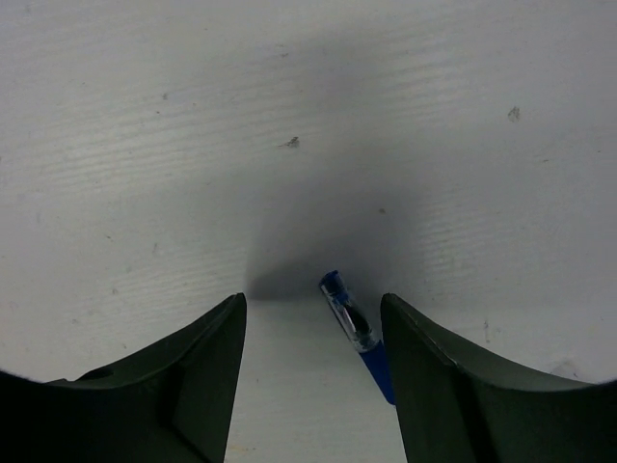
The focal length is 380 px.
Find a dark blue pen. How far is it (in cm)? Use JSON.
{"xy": [354, 323], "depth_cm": 15.1}
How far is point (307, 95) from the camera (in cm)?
12.9
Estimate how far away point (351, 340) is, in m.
0.158
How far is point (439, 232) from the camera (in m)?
0.142
